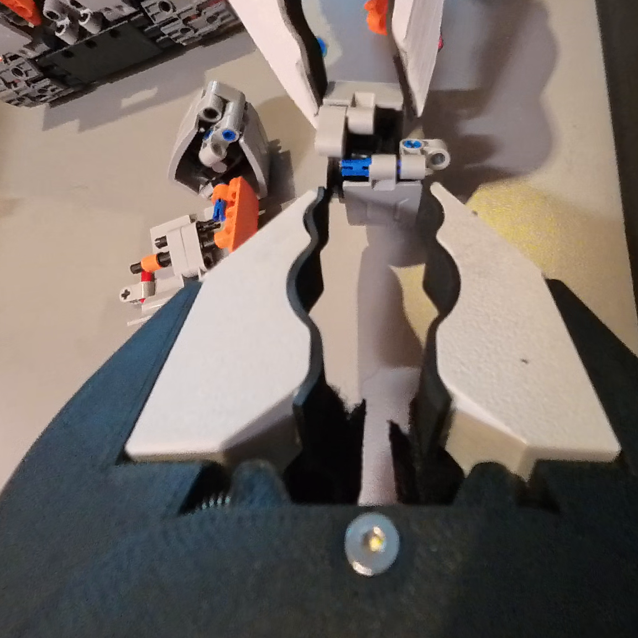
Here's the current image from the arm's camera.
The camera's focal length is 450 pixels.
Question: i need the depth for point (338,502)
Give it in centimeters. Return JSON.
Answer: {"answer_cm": 17.5}

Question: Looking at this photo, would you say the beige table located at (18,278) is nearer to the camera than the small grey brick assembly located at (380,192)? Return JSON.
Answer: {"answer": false}

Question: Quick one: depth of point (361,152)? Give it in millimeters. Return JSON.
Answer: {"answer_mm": 132}

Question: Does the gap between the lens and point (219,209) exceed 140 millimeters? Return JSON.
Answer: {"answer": true}

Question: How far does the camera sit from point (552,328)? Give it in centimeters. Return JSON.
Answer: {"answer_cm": 7.8}

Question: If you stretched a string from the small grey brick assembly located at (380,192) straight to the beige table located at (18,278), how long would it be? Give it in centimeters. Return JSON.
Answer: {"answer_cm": 23.1}

